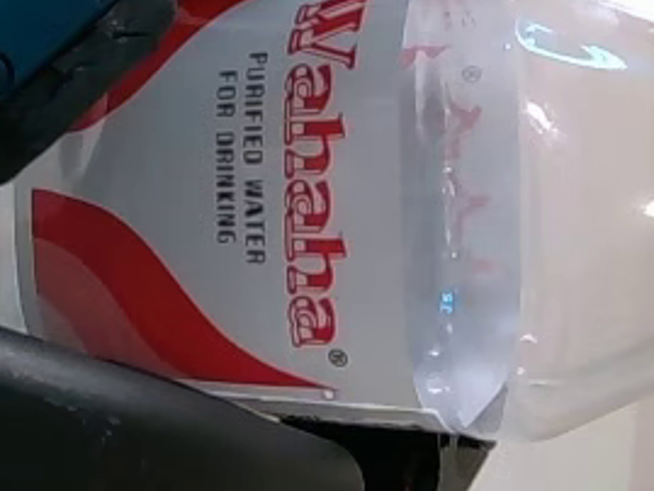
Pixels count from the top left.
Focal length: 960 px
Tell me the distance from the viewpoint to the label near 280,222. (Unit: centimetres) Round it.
9 cm.
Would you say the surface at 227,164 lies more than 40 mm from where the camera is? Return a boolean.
True
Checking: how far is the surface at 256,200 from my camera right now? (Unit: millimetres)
94 mm.
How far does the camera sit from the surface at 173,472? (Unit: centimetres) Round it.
7 cm.
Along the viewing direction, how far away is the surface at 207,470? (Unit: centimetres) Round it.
7 cm.
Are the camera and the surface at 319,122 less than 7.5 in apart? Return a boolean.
True
